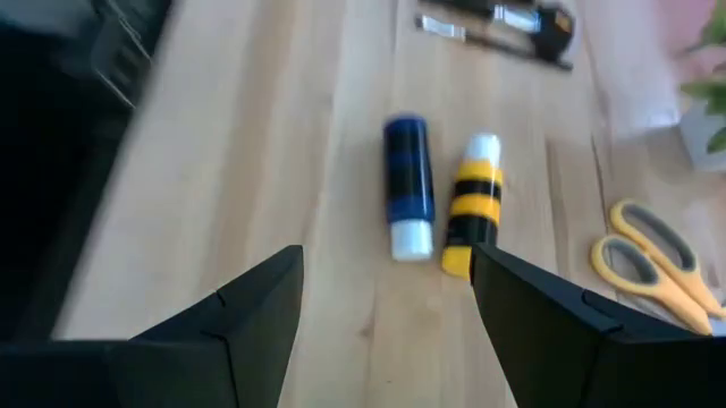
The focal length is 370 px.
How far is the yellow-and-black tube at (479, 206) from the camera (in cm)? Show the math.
Physical size ≈ 3.1 cm
Endpoints: (452, 202), (499, 209)
Size in pixels = √((499 − 452)² + (209 − 202)²) = 48 px
Depth = focal length × physical size ÷ size in pixels = 370 × 3.1 ÷ 48 = 23.9 cm
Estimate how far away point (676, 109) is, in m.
0.336
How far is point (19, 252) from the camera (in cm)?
23.4
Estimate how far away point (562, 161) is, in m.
0.302
